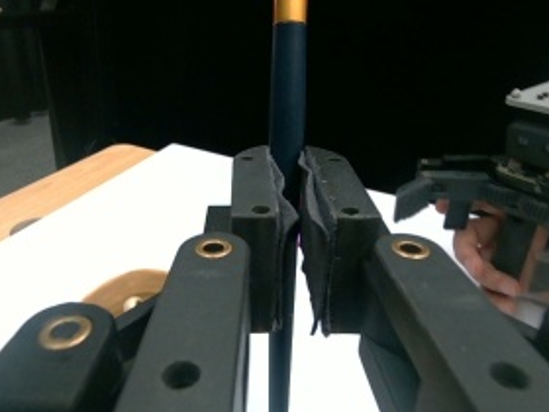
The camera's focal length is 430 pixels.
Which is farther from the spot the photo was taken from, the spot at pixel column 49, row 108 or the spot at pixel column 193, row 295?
The spot at pixel column 49, row 108
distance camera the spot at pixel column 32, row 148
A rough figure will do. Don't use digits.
Two hundred six centimetres
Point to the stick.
column 287, row 114
